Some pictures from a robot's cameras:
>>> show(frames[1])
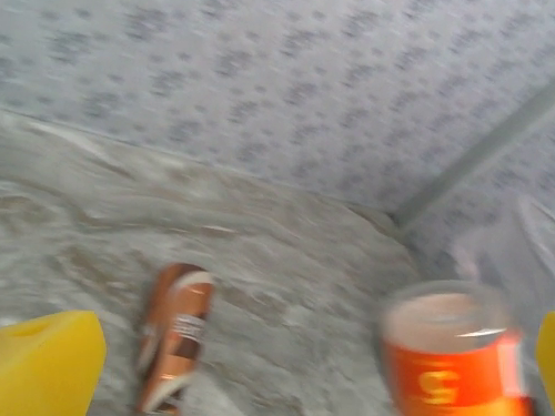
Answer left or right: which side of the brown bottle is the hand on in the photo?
Right.
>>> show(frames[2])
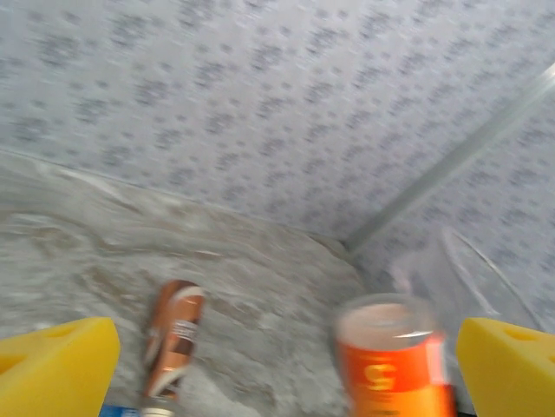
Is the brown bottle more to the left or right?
Left.
